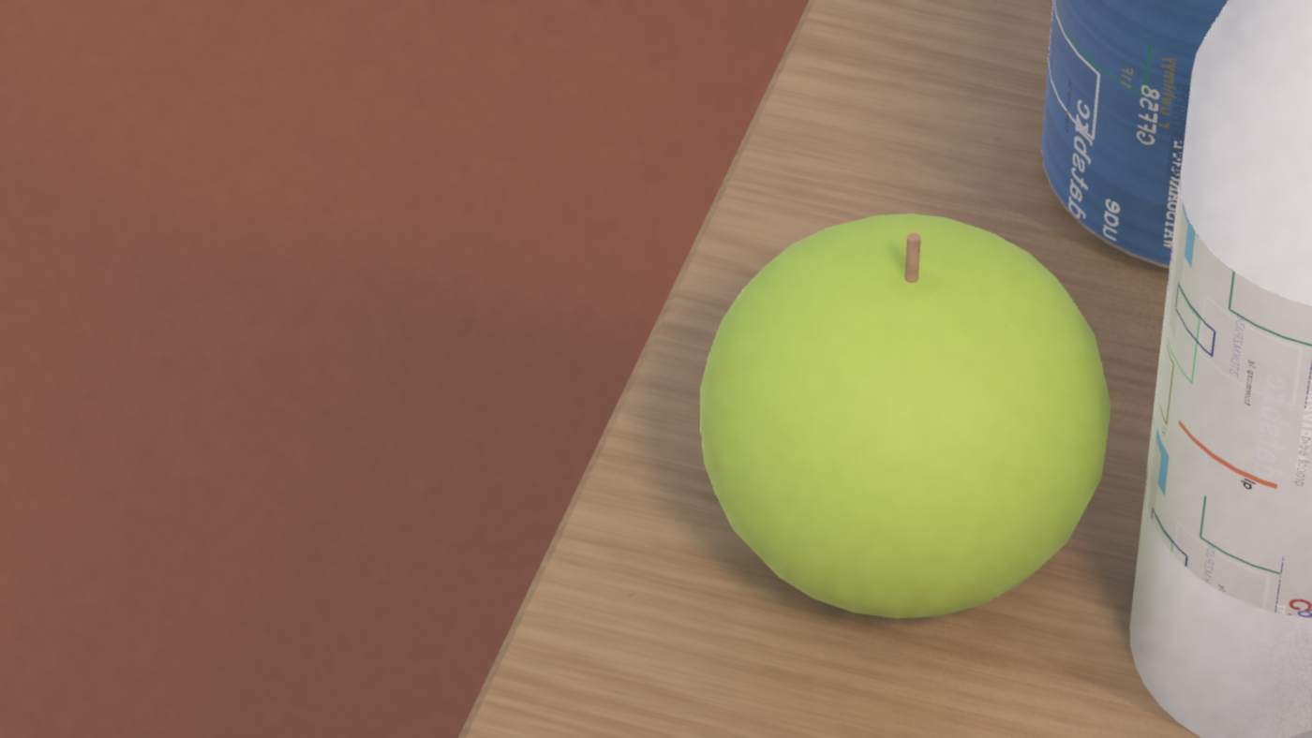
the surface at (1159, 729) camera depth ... 32.0 in
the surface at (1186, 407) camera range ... 30.1 in
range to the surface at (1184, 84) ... 33.9 in
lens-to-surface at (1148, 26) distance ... 33.7 in
